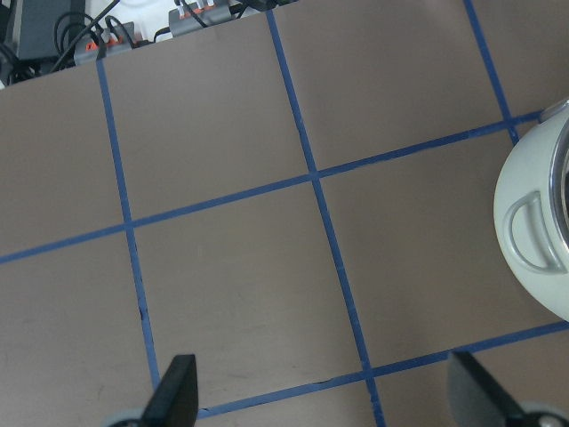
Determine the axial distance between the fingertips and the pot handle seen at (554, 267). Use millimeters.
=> 190
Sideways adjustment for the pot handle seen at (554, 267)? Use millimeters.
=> right 216
